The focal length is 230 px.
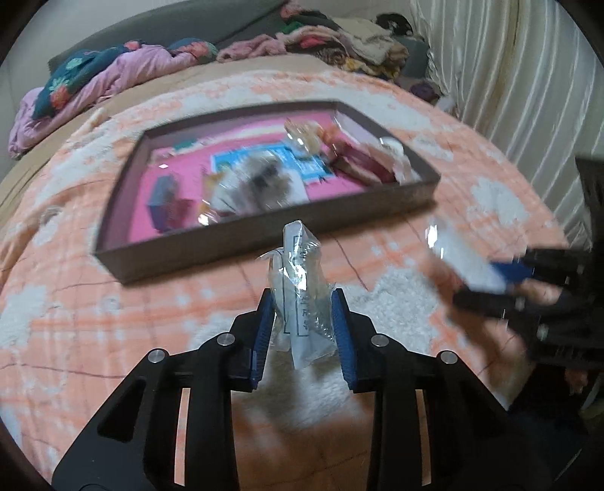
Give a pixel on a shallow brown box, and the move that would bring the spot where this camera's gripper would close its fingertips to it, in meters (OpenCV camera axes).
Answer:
[236, 234], offset (-0.042, -0.039, 0.019)

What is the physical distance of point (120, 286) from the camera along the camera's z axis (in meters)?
0.138

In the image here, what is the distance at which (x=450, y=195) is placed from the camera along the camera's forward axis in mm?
228

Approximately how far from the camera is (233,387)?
0.065 meters

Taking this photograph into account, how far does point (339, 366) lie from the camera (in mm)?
126

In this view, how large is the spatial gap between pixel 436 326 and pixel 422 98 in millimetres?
1552

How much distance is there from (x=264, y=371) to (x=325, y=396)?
0.128 feet

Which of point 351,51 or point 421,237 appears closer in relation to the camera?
point 421,237

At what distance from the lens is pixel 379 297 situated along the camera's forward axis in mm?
157

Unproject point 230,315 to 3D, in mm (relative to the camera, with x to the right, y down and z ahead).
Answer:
(-45, 48, 138)

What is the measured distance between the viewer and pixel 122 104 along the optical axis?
567 mm

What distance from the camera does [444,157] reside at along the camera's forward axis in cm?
29.6

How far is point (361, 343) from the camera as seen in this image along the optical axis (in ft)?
0.254

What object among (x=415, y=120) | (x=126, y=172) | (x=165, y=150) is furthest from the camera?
(x=415, y=120)

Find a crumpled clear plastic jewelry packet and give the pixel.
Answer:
[300, 295]

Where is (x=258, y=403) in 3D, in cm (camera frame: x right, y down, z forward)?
(-2.5, 9.3, 10.8)

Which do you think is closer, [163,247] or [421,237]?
[163,247]

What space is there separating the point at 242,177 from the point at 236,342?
11.7 cm

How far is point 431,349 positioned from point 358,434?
7.6 cm
